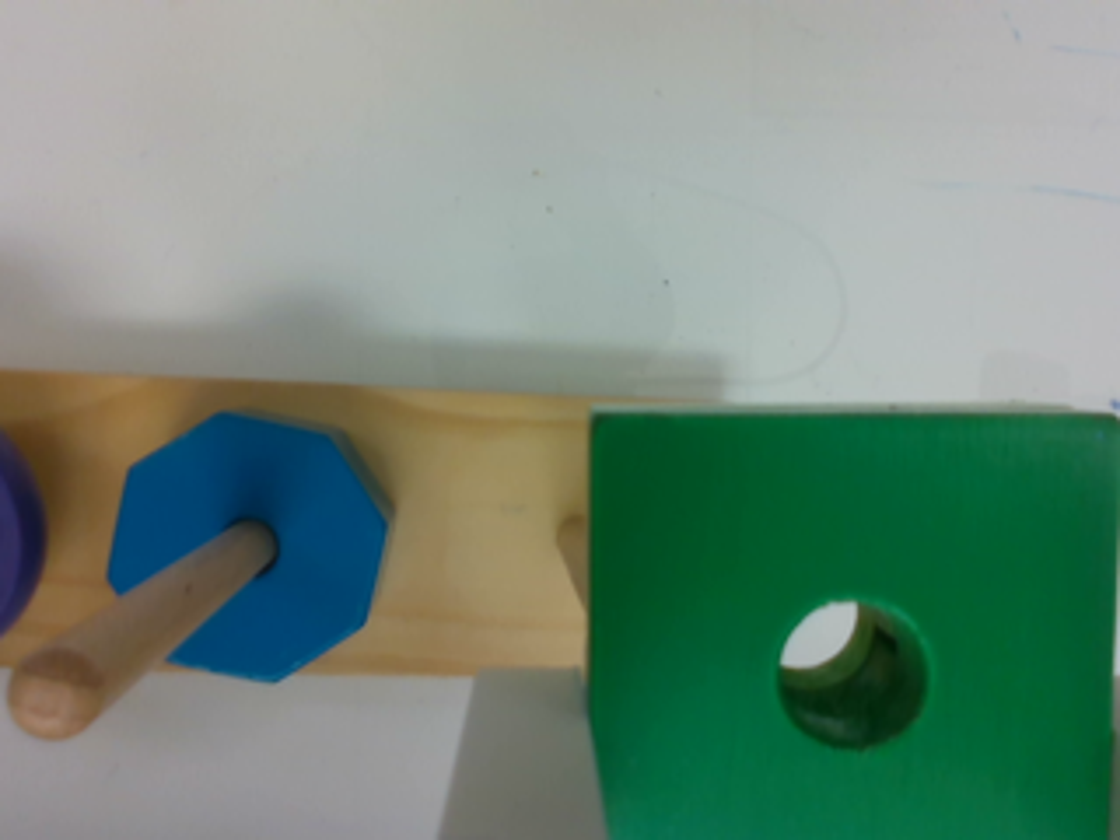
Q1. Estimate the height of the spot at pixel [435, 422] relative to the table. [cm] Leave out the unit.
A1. 1.9

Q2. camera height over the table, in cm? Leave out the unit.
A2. 34.0

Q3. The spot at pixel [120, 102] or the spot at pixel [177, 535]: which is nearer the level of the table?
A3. spot at pixel [120, 102]

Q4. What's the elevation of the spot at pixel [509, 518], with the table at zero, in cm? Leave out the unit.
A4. 1.9

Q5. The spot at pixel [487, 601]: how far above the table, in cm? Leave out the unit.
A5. 1.9

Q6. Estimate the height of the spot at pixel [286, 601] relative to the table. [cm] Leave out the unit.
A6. 4.8

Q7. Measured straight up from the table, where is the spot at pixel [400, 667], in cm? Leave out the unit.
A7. 1.8

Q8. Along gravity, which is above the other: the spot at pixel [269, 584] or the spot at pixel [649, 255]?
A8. spot at pixel [269, 584]

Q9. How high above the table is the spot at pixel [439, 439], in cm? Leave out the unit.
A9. 1.9

